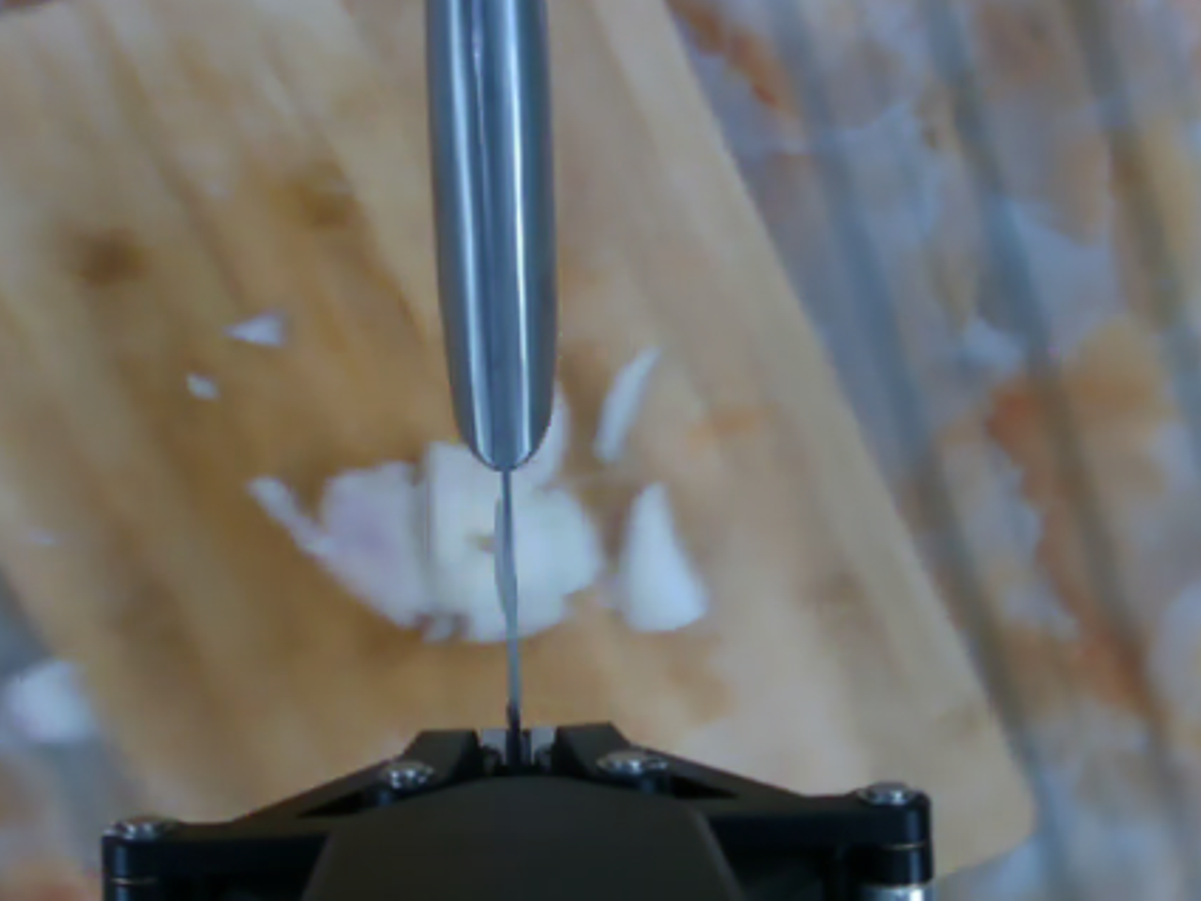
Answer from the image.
Any idea how wide the small whitish onion at x=659, y=588 is, in centimeters? Just the number.
Answer:
2.0
How long is the small whitish onion at x=659, y=588, measured along its longest visible side, in centimeters? Just the number.
Answer:
3.4
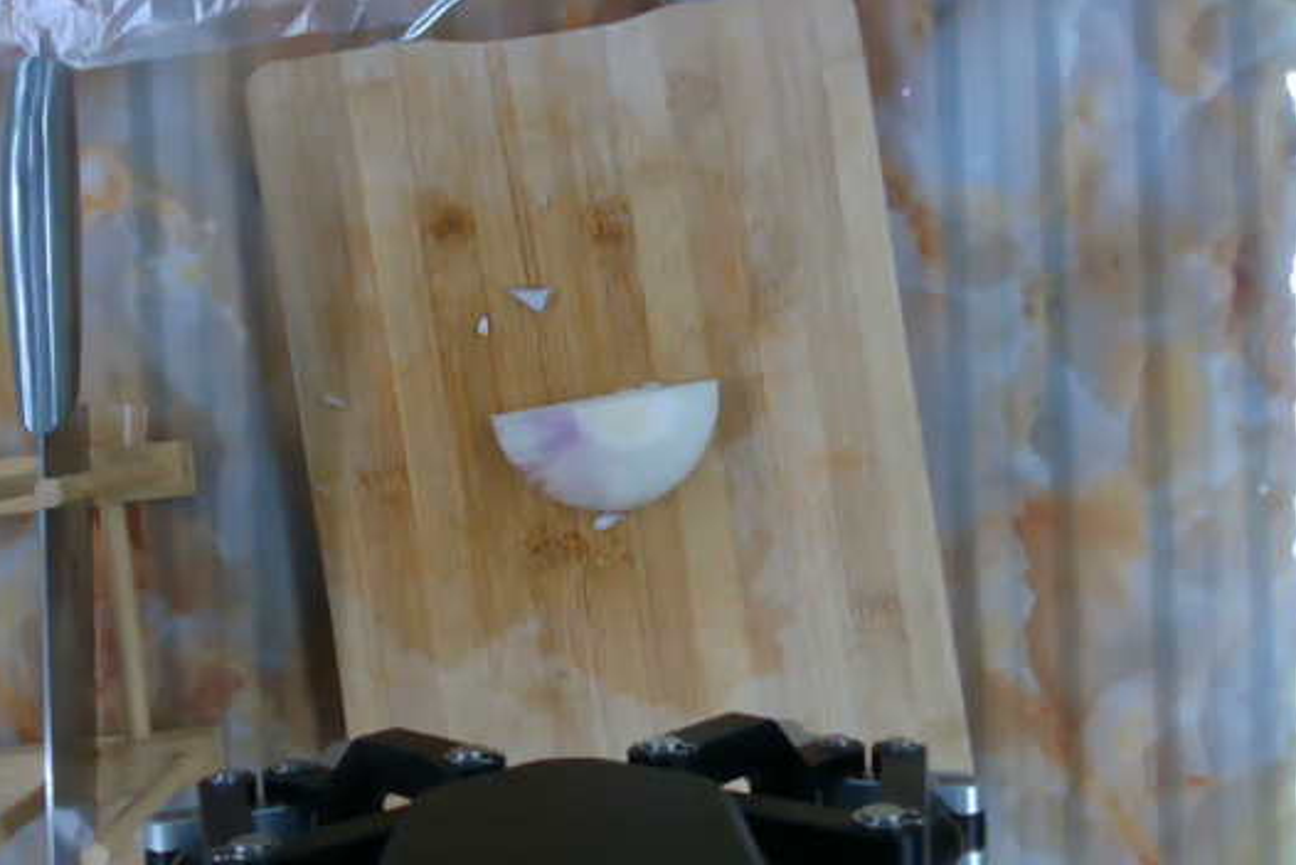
How long is the onion at x=607, y=449, measured along its longest visible side, in centimeters? Just the number.
Answer:
7.2
